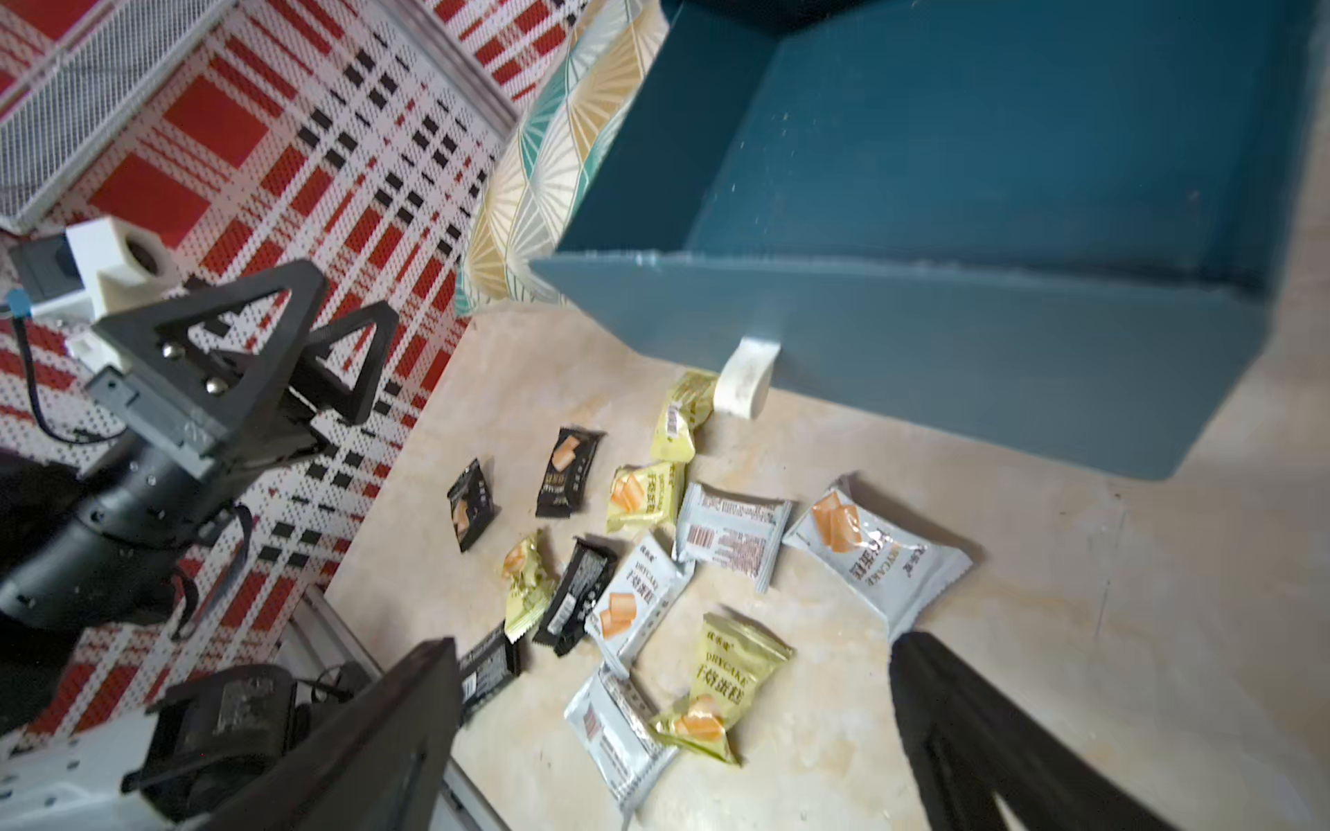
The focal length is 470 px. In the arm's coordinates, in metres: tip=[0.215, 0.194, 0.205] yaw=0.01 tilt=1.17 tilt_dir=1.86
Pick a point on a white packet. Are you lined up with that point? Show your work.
White packet: pixel (874, 553)
Going straight down, the gripper lands at: (890, 731)
Error right in the image ≈ 0.015 m (measured parallel to the ground, though from here the point appears left of the landing spot)
Error up in the image ≈ 0.075 m
Image right, in the arm's axes = (cos(yaw), sin(yaw)) = (cos(0.01), sin(0.01)) = (1.000, 0.010)
Image up, in the arm's axes = (-sin(yaw), cos(yaw)) = (-0.010, 1.000)
Move = error right × image right + error up × image up = 0.015 × (1.000, 0.010) + 0.075 × (-0.010, 1.000) = (0.014, 0.075) m
Goal = tip + move = (0.215, 0.194) + (0.014, 0.075) = (0.229, 0.269) m
Length of the move = √(0.014² + 0.075²) = 0.076 m
Lined up (within 0.02 m)? 0.076 ≥ 0.02, so no
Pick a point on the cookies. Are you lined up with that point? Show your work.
Cookies: pixel (647, 575)
Going straight down, the gripper lands at: (890, 731)
Error right in the image ≈ -0.138 m
Error up in the image ≈ 0.088 m
Image right, in the arm's axes = (cos(yaw), sin(yaw)) = (cos(0.01), sin(0.01)) = (1.000, 0.010)
Image up, in the arm's axes = (-sin(yaw), cos(yaw)) = (-0.010, 1.000)
Move = error right × image right + error up × image up = -0.138 × (1.000, 0.010) + 0.088 × (-0.010, 1.000) = (-0.139, 0.087) m
Goal = tip + move = (0.215, 0.194) + (-0.139, 0.087) = (0.076, 0.281) m
Length of the move = √((-0.139)² + 0.087²) = 0.164 m
Lined up (within 0.02 m)? 0.164 ≥ 0.02, so no
